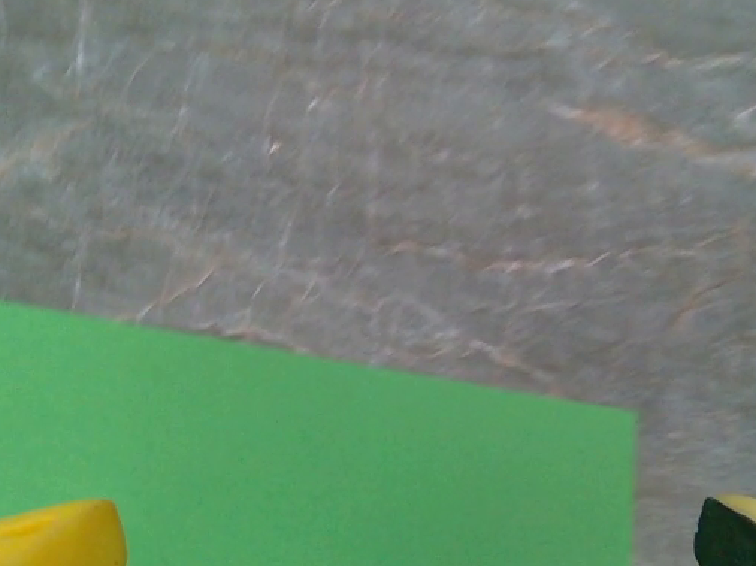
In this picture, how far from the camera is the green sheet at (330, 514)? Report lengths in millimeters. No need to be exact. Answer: 140 mm
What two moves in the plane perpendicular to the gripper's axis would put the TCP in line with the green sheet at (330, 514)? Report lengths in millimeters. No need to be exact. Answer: Left by 18 mm, down by 33 mm
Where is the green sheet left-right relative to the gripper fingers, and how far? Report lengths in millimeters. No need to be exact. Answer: Left by 18 mm
